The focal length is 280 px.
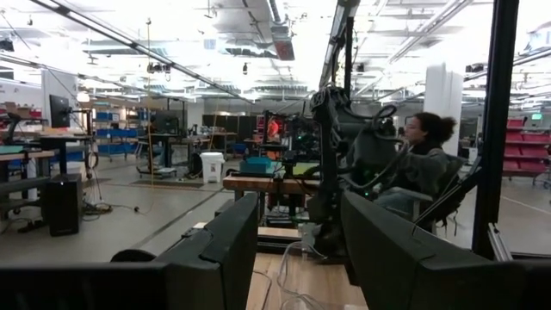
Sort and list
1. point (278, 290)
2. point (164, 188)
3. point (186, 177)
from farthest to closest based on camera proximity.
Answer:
1. point (186, 177)
2. point (164, 188)
3. point (278, 290)

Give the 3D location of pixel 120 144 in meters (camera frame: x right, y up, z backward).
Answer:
(-3.239, 0.267, -5.712)

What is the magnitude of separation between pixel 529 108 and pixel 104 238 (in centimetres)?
677.0

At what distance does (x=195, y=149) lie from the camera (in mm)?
5904

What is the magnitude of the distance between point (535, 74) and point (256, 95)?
497.1 cm

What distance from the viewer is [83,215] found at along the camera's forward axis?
137.36 inches

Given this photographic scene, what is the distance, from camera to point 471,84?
488.7 cm

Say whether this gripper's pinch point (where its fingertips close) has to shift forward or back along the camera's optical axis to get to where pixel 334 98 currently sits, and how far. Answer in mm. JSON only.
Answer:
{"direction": "forward", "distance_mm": 543}

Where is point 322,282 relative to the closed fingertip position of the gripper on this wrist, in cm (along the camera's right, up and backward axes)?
(8.4, -24.2, -47.2)

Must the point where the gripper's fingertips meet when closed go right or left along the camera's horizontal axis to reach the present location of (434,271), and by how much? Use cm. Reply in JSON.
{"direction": "right", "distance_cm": 2.1}

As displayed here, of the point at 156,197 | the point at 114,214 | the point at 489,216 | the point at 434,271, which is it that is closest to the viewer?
the point at 434,271

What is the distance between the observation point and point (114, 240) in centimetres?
285.8

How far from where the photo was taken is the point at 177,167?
5.861 meters

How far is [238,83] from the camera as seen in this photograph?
5774mm

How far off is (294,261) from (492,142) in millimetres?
530

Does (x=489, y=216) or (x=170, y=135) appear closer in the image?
(x=489, y=216)

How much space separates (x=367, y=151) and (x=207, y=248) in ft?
1.336

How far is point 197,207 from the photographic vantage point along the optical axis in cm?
409.8

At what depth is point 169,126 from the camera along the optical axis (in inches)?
221.48

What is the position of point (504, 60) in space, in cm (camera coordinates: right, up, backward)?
(49.7, 21.1, -60.4)

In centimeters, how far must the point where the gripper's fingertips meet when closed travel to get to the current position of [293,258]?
62.4

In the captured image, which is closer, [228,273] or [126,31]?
[228,273]

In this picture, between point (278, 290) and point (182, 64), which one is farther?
point (182, 64)

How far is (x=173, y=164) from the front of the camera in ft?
19.561

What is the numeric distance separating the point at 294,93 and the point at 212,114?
1782mm

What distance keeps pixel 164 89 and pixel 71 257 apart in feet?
13.245

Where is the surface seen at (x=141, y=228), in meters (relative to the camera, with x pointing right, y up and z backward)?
(-1.574, -0.829, -3.217)
